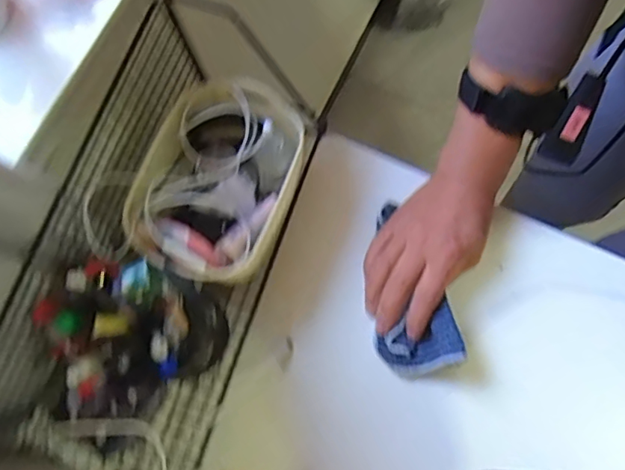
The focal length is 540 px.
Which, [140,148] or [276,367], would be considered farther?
[276,367]

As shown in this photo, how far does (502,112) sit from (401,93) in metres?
1.010

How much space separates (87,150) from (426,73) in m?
1.172

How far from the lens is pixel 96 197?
376 mm

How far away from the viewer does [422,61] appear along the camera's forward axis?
1.382m

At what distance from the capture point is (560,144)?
0.421 m

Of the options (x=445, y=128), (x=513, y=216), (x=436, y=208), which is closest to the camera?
(x=436, y=208)

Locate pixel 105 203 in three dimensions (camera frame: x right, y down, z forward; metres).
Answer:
(-0.151, -0.023, 0.389)

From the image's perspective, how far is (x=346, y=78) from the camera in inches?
54.39

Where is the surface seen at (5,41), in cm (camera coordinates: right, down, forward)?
(-20.4, -12.8, 35.6)

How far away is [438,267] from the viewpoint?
0.431 m

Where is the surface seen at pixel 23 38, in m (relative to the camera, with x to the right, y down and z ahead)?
(-0.200, -0.136, 0.370)

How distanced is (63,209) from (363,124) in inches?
43.26

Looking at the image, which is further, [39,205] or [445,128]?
[445,128]

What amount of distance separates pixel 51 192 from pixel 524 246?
1.264 feet

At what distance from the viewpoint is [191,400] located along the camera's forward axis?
453 millimetres

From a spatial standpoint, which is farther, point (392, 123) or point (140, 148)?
point (392, 123)

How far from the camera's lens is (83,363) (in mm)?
338

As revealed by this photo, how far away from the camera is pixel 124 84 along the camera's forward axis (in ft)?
1.201

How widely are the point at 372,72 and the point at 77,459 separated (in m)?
1.186

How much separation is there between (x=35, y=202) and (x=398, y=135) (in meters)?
1.124

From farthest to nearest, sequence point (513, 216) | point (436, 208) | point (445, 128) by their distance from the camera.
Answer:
1. point (445, 128)
2. point (513, 216)
3. point (436, 208)

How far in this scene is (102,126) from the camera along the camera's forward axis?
1.169 ft
